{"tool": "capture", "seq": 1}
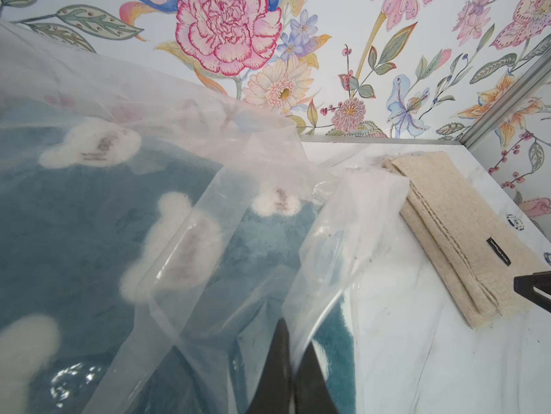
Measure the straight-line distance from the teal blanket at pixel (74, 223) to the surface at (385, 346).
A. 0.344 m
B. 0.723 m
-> A
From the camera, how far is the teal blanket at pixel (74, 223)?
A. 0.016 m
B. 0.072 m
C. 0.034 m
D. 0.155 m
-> D
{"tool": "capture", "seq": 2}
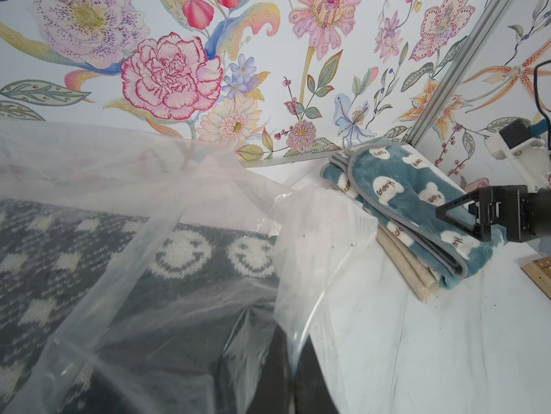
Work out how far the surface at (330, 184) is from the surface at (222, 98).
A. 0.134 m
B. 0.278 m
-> B
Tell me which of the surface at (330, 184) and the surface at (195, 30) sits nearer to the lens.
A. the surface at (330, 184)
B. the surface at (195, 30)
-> B
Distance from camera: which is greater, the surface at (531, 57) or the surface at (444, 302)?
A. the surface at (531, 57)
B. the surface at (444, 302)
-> A
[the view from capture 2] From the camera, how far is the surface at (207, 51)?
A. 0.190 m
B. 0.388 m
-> B
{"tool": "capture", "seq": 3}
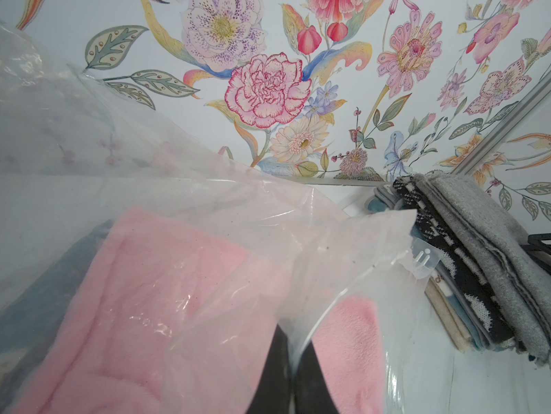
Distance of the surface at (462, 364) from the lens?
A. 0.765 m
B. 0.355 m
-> B
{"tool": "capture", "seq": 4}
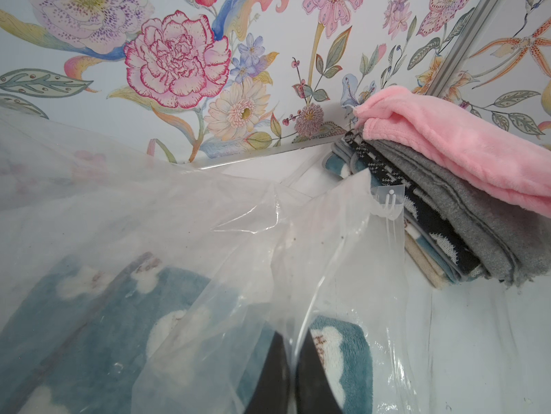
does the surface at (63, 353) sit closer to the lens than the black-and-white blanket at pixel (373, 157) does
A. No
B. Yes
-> B
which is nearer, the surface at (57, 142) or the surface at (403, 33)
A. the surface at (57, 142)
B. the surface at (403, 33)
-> A
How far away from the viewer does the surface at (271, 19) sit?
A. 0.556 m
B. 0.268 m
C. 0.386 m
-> C
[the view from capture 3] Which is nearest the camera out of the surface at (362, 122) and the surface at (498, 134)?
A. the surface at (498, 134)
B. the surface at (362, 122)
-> B
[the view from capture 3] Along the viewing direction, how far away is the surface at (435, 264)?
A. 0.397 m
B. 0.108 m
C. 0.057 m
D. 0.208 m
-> A
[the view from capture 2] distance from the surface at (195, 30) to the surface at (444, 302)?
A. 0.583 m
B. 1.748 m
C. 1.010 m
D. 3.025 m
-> A
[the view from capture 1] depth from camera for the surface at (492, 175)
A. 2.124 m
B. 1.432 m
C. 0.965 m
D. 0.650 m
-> D
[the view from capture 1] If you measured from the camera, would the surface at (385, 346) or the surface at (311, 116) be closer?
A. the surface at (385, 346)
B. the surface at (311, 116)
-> A
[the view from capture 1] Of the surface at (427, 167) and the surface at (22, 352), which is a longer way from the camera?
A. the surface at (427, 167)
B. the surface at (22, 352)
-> A
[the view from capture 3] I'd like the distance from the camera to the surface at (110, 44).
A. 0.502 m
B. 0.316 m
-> B
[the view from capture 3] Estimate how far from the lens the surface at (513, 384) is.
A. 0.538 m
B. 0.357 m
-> B
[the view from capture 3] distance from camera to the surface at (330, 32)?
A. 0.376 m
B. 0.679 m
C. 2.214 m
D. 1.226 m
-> A
